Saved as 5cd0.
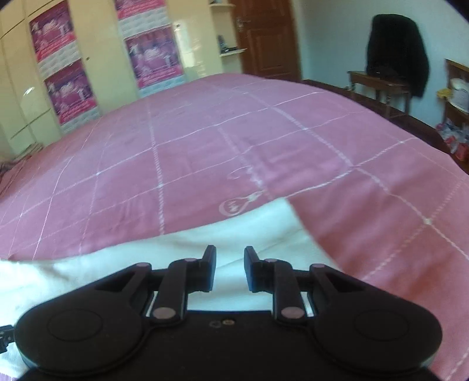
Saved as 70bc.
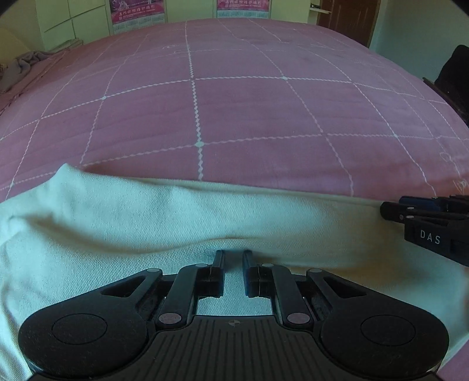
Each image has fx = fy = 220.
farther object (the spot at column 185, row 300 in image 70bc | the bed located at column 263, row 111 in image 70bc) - the bed located at column 263, row 111 in image 70bc
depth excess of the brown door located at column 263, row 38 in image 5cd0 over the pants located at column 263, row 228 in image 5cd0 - 68.8 inches
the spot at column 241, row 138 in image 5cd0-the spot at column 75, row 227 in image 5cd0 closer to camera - the spot at column 75, row 227 in image 5cd0
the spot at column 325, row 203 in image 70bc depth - 7.0 inches
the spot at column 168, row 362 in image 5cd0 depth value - 1.5 inches
